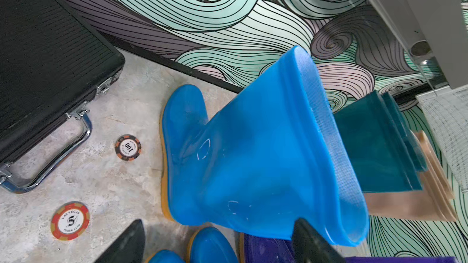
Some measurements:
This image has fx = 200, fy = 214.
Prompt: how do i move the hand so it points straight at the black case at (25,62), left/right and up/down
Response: left 0.230 metres; up 0.030 metres

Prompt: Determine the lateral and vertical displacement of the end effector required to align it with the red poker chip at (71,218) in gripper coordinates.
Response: left 0.187 metres; down 0.140 metres

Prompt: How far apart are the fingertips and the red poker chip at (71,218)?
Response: ~0.257 metres

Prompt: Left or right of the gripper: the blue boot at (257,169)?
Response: right

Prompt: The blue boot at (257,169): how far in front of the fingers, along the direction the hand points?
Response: ~0.081 metres

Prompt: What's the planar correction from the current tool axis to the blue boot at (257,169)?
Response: right 0.035 metres; down 0.040 metres

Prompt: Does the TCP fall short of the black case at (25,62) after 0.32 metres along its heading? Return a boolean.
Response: false

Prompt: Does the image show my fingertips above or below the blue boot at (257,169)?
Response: below

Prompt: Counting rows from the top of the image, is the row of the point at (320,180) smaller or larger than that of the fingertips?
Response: smaller

